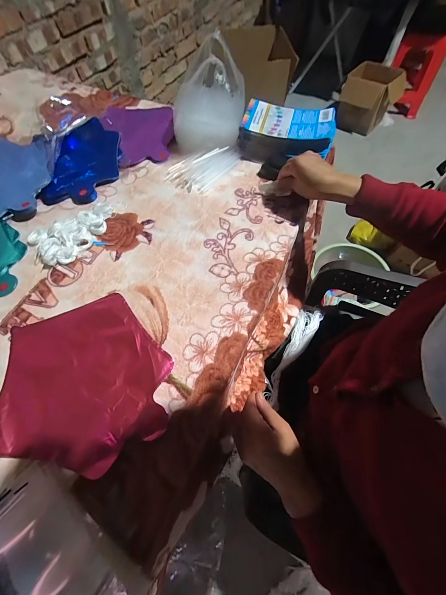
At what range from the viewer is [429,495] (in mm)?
271

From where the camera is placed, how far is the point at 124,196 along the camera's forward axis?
0.518m

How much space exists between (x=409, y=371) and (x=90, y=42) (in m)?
1.441

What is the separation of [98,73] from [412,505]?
5.042ft

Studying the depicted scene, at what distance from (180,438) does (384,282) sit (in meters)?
0.526

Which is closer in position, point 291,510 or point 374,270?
point 291,510

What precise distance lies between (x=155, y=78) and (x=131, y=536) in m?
1.745

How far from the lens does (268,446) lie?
0.993ft

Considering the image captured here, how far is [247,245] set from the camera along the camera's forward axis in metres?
0.453

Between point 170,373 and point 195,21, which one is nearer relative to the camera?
point 170,373

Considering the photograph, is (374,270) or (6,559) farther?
(374,270)

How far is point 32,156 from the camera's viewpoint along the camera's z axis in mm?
565

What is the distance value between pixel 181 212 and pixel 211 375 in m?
0.316

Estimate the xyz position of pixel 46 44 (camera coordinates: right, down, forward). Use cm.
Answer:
(-58.6, -84.2, 84.2)

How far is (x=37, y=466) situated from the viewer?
29.2 cm

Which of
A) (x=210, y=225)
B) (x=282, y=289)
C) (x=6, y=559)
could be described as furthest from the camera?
(x=282, y=289)

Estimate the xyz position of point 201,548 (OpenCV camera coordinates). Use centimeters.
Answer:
(-7.1, 83.0, 83.8)

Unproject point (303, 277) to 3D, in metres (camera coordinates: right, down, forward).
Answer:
(0.198, -0.049, 0.622)

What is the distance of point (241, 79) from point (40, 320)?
23.51 inches

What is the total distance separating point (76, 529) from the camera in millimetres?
265

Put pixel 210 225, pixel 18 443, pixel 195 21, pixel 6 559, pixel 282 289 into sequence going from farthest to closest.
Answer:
pixel 195 21 → pixel 282 289 → pixel 210 225 → pixel 18 443 → pixel 6 559

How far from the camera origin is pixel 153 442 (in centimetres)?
30.6

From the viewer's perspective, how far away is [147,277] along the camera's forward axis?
0.427m
